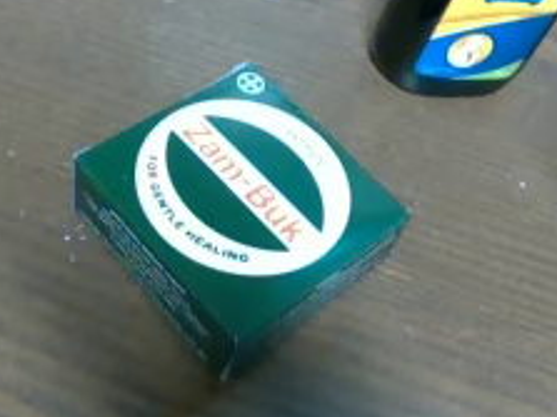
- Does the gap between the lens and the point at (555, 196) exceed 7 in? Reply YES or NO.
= YES.
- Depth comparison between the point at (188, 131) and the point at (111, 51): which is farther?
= point at (111, 51)
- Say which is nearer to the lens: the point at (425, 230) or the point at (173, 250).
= point at (173, 250)
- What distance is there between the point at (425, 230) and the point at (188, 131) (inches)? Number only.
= 3
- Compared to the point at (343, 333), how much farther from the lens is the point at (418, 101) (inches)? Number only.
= 2
